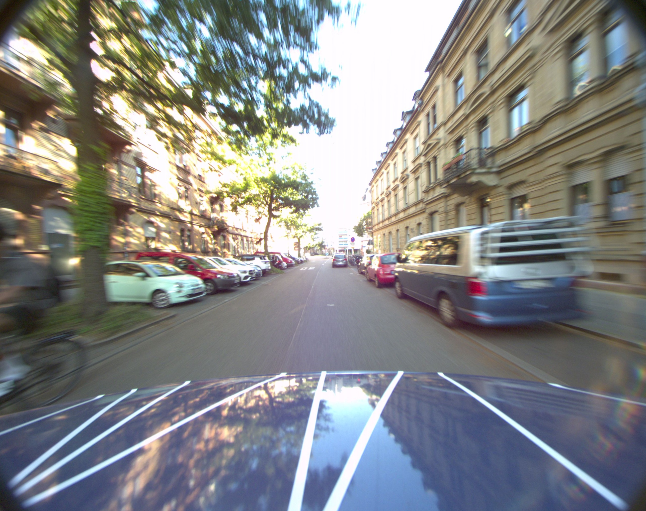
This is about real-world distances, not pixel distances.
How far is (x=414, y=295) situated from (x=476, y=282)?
7.80ft

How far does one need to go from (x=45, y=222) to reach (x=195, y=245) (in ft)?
35.6

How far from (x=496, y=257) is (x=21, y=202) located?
16.0 meters

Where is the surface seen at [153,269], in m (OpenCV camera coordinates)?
(-5.69, 0.36, 7.56)

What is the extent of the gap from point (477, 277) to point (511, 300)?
0.60m

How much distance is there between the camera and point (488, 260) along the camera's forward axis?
3581 mm

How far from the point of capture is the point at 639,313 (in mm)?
4717

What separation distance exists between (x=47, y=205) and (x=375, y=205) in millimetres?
31277

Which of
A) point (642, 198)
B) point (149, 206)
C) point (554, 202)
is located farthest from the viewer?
point (149, 206)

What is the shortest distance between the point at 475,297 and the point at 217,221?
24939mm

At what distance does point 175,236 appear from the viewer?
18.2 meters

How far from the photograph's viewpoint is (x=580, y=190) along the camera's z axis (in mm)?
7246

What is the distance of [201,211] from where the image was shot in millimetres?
23299

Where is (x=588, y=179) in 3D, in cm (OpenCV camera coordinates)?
(783, -232, 673)

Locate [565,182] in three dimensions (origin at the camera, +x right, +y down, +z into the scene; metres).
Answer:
(7.65, -2.40, 7.20)

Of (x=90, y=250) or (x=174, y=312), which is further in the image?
(x=174, y=312)

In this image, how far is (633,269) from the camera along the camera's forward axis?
566 centimetres

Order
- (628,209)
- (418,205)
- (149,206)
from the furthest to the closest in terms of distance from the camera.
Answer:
(418,205), (149,206), (628,209)

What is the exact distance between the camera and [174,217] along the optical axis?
18127mm

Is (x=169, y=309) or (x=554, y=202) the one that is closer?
(x=169, y=309)

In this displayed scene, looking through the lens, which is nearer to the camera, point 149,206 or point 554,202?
point 554,202

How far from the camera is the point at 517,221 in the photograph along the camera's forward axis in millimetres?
9624

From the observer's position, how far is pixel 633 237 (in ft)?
18.5
